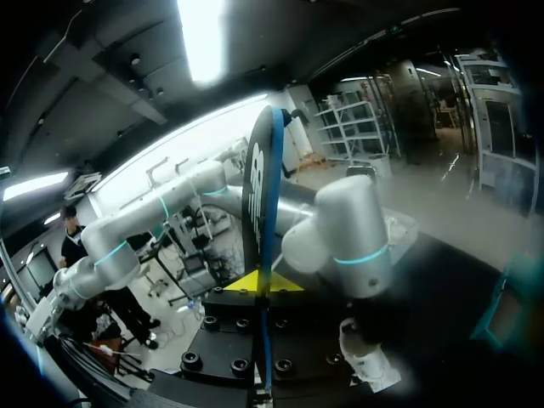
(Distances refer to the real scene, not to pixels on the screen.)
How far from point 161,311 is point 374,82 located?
16.574 feet

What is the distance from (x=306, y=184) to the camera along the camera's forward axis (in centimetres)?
416.1

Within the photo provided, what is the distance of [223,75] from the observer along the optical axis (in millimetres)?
3444

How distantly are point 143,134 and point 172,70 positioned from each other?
7.301ft

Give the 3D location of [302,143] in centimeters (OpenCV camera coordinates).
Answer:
(103.5, -180.6, 490.3)

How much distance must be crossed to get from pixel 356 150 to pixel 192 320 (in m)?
4.813

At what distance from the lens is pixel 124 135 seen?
3561mm

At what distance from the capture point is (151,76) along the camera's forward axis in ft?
6.922

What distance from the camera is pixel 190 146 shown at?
4.246 m

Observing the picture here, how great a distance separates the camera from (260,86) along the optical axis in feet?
13.778

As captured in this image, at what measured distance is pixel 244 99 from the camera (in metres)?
4.212

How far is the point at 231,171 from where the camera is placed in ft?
14.613

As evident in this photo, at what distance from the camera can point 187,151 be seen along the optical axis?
4253 millimetres

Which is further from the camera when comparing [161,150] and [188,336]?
[161,150]

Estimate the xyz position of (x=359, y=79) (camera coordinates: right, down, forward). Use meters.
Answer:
(2.301, -3.130, 3.185)

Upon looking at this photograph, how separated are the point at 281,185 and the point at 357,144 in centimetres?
322.4

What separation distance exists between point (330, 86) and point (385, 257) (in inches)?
215.99

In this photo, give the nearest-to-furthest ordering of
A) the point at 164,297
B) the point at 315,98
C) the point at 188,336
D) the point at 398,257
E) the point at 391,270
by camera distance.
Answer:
1. the point at 391,270
2. the point at 398,257
3. the point at 188,336
4. the point at 164,297
5. the point at 315,98

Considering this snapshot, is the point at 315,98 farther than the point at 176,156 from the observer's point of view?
Yes

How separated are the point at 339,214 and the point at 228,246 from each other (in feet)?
9.005

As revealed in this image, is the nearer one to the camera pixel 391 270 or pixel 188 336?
pixel 391 270

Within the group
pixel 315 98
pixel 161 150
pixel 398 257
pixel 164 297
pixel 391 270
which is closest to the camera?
pixel 391 270

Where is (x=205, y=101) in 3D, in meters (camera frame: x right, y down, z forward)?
(-1.613, -2.758, 3.989)
